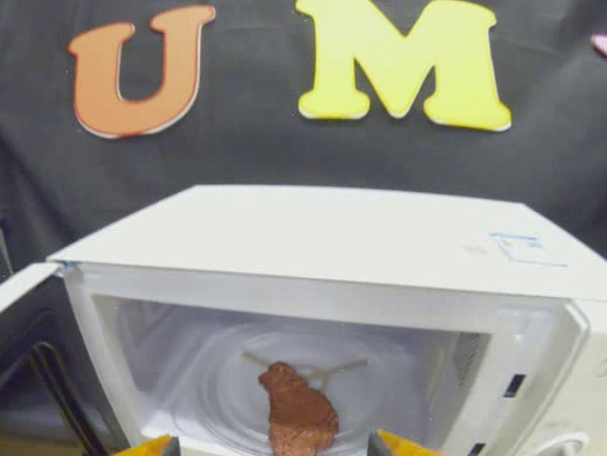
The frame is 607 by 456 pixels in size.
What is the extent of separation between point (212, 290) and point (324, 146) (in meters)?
0.454

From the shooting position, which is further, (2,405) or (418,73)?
(418,73)

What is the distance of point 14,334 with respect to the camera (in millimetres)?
161

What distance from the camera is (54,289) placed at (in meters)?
0.203

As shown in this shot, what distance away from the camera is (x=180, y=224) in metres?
0.309

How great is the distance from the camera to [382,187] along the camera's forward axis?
61.8 centimetres

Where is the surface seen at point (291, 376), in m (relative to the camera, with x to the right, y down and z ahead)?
(-0.011, 0.182, 0.381)

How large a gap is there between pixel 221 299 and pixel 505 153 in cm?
57.3

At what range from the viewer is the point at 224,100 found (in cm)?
60.4

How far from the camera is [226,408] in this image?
33.1 cm

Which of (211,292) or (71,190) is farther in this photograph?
(71,190)

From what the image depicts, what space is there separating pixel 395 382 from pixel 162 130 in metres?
0.569

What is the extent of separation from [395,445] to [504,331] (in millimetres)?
119

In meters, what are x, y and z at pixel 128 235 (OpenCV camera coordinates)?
(-0.139, 0.002, 0.280)

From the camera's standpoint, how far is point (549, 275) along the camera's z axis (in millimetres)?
216

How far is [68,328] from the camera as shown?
0.213m

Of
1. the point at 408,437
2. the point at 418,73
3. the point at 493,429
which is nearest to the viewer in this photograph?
the point at 493,429

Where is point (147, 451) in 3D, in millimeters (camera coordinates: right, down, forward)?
(-56, 91, 106)

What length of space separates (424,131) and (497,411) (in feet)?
1.642

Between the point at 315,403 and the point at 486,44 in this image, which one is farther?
the point at 486,44

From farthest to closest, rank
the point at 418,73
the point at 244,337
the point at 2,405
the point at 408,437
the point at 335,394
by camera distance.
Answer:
the point at 418,73 > the point at 244,337 > the point at 335,394 > the point at 408,437 > the point at 2,405

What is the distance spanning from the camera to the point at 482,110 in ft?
1.863

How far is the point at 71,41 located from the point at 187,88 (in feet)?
0.923
